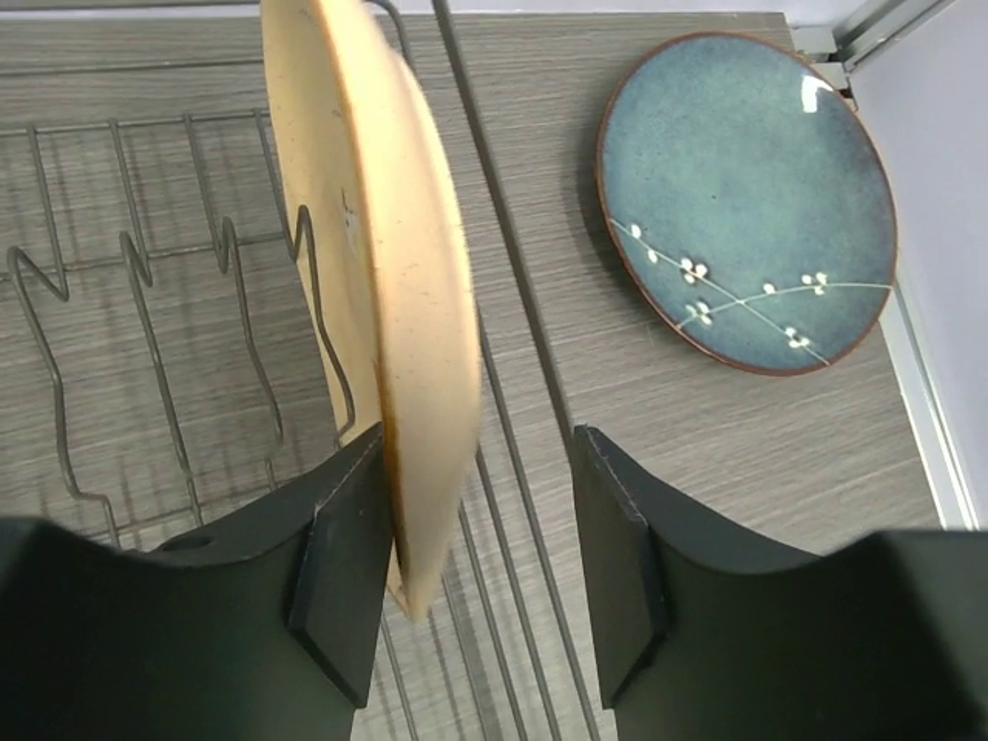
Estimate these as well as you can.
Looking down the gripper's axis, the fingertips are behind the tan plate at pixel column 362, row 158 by 1.6 cm.
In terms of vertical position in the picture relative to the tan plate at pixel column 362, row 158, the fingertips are further down.
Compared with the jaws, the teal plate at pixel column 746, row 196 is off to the right.
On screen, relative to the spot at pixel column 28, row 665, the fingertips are higher.
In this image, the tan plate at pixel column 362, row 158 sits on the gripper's left.
